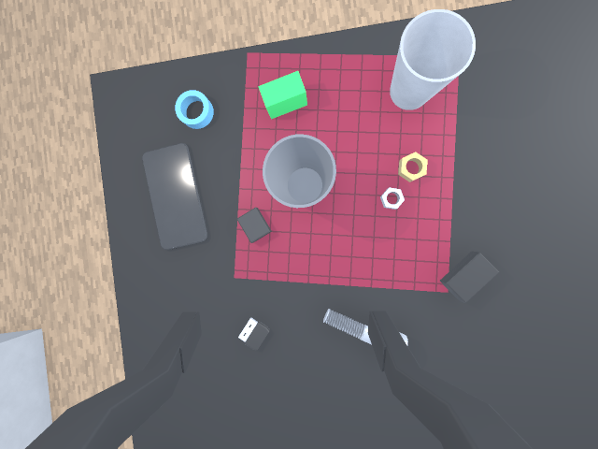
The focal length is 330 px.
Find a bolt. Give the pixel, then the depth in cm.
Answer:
(350, 325), 42.0 cm

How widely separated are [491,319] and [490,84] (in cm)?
30.9

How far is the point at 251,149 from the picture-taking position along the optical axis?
461mm

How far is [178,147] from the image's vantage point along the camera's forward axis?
462 millimetres

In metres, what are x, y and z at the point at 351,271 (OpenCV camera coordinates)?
(0.071, 0.064, 0.448)

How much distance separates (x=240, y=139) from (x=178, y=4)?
1121 mm

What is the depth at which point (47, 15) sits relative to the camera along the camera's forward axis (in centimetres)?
128.7

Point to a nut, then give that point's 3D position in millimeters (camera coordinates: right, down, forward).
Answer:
(398, 195), at (131, -37, 437)

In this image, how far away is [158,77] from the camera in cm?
47.4

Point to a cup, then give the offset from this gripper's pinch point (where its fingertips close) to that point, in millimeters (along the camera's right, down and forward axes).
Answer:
(299, 170), offset (6, -108, 334)

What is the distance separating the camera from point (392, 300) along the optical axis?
44.4cm

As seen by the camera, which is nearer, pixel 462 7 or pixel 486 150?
pixel 486 150

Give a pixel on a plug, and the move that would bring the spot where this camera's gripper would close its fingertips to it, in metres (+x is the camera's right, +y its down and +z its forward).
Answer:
[254,334], offset (-0.055, 0.113, 0.330)

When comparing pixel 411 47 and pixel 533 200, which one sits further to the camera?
pixel 533 200

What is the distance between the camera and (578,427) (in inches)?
16.71

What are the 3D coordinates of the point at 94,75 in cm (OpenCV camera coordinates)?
(-29.6, -21.6, 48.1)

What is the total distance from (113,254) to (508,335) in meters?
0.549

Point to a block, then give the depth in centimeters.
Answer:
(254, 224), 44.1 centimeters

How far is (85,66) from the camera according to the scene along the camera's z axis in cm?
127.1

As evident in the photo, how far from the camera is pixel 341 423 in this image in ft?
1.464

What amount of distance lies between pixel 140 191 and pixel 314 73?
0.295 metres

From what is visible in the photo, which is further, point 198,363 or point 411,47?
point 198,363
